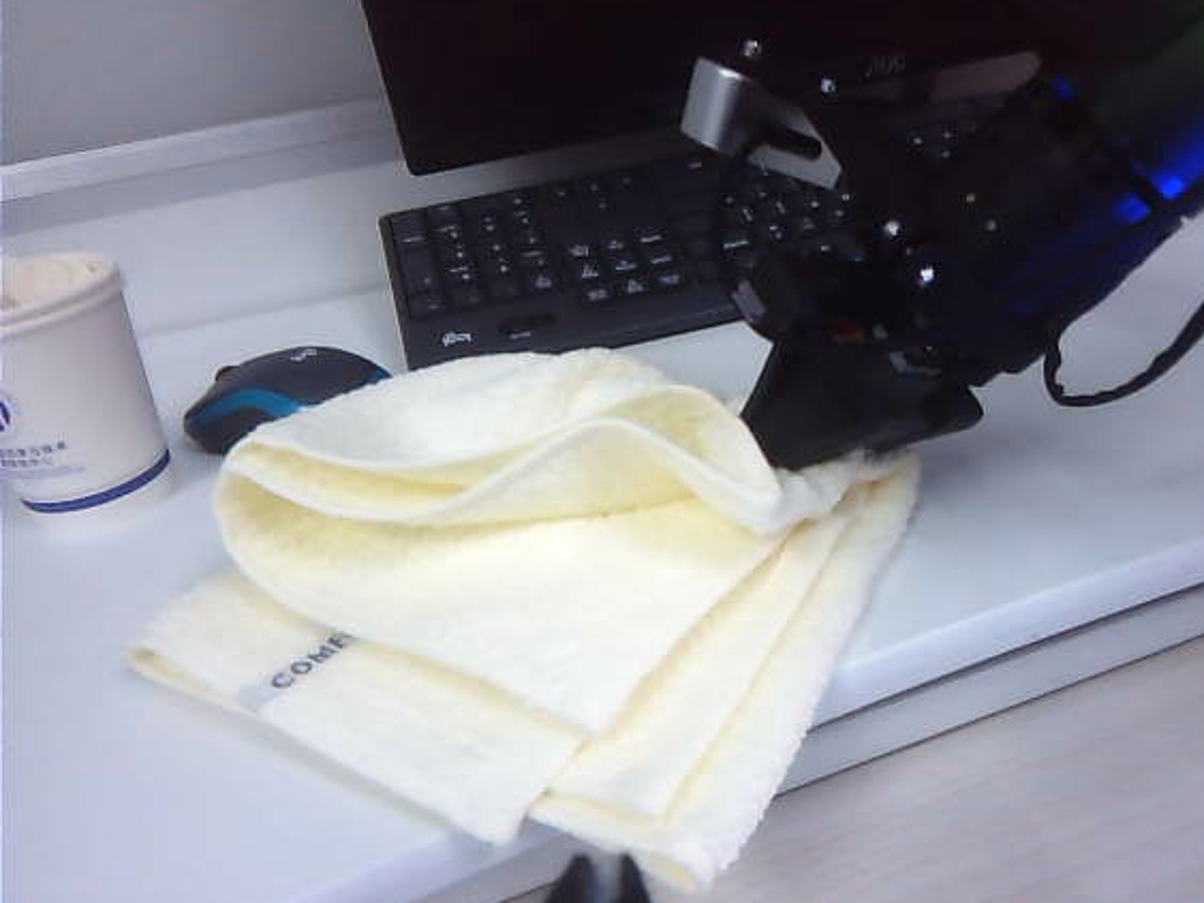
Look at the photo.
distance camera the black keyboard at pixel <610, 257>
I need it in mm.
approximately 514mm
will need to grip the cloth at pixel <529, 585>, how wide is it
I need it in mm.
approximately 186mm
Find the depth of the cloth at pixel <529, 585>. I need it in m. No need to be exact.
approximately 0.29m
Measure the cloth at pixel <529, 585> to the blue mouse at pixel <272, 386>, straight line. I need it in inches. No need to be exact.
approximately 7in
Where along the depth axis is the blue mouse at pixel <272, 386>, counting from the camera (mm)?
approximately 410mm
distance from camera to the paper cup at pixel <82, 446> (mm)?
approximately 364mm
